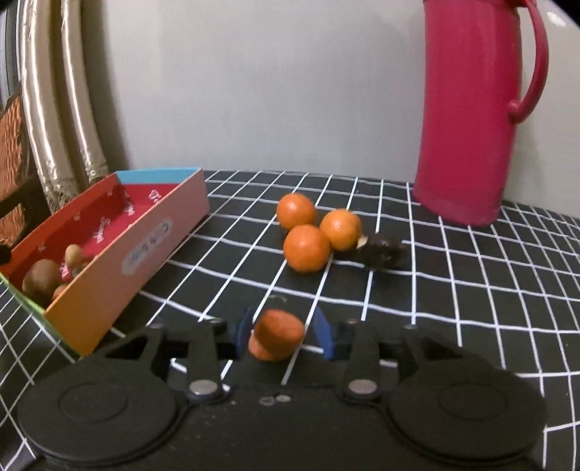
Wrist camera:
Query: Where in the image can you see the colourful cardboard box?
Result: (144, 232)
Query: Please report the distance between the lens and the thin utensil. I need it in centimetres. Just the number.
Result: Thin utensil not visible.
Query: Where in the image can you see a small orange-brown fruit?
Result: (277, 338)
Query: How far away from the viewer does point (384, 120) sit? I need it in centimetres. Just the number.
Result: 36.2
